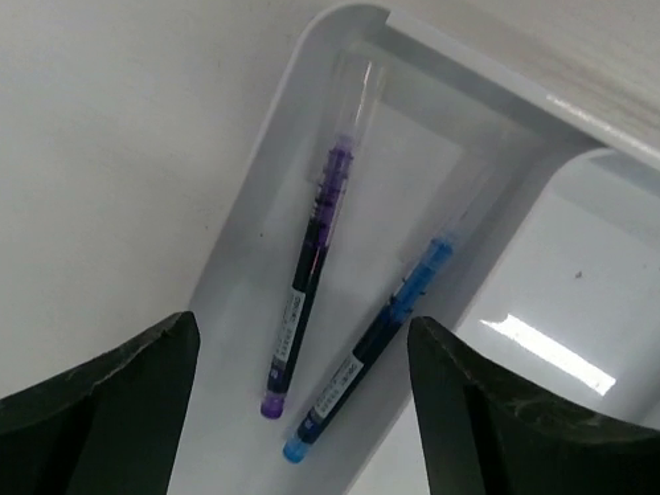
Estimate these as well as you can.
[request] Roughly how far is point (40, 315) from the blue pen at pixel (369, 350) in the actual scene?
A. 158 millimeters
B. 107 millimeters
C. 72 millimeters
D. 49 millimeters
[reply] A. 158 millimeters
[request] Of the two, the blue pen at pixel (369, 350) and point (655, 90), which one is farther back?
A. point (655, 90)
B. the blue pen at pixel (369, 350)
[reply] B. the blue pen at pixel (369, 350)
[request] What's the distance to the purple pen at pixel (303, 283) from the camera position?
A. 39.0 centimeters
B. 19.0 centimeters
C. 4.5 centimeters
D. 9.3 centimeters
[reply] B. 19.0 centimeters
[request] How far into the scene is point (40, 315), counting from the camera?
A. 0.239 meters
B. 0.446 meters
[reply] A. 0.239 meters
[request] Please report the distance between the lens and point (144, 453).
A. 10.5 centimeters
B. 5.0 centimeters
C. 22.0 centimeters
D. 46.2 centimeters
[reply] A. 10.5 centimeters
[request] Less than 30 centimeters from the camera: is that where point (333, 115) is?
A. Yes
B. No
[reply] A. Yes
